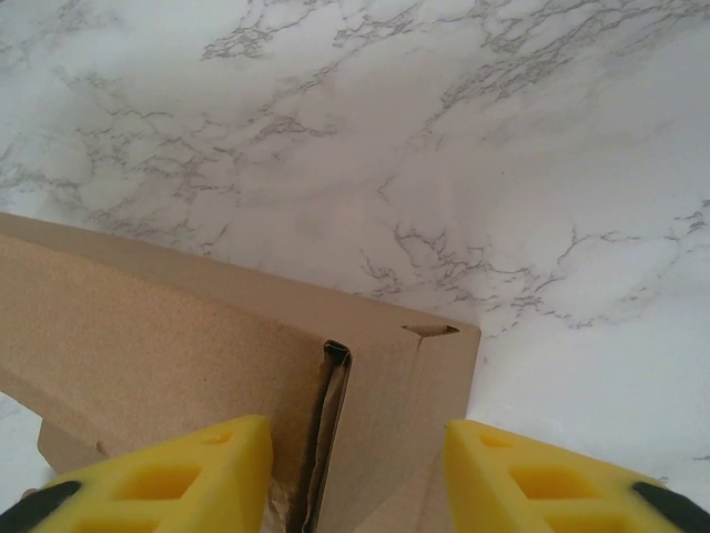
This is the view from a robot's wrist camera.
Q1. Who is nearer to the camera, the surface at column 645, row 34 or the surface at column 588, row 481? Answer in a sentence.
A1. The surface at column 588, row 481 is closer.

Q2. Who is nearer to the camera, the surface at column 264, row 505 or the surface at column 660, row 110? Answer in a sentence.
A2. The surface at column 264, row 505 is closer.

Q3. Who is nearer to the camera, the surface at column 680, row 305 or the surface at column 556, row 472? Answer in a sentence.
A3. The surface at column 556, row 472 is closer.

